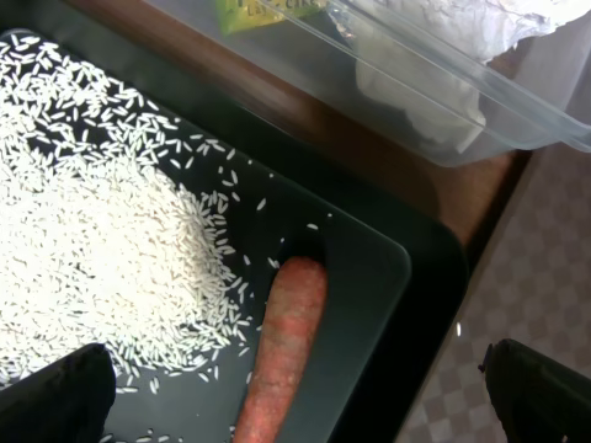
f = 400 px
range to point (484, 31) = 17.4 cm
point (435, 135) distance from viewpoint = 20.9 cm
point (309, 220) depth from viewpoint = 21.6 cm
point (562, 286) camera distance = 24.1 cm
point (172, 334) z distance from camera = 20.1 cm
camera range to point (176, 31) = 21.5 cm
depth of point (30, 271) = 19.2 cm
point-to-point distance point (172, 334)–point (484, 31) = 20.3 cm
